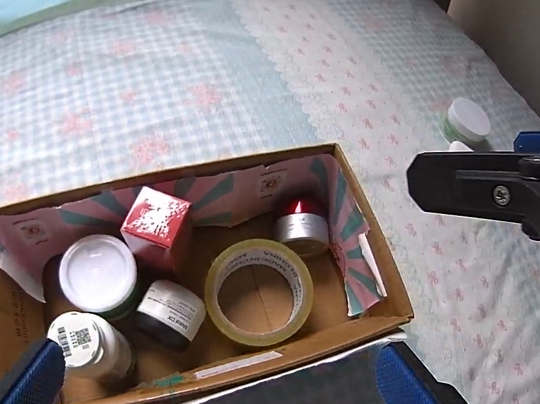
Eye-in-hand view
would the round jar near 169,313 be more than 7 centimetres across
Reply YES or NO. NO
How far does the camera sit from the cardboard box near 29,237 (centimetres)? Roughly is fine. Around 31 centimetres.
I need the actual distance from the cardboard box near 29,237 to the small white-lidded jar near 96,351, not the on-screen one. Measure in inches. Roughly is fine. Somewhere around 6 inches.
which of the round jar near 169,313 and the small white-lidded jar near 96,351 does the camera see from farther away The round jar, by depth.
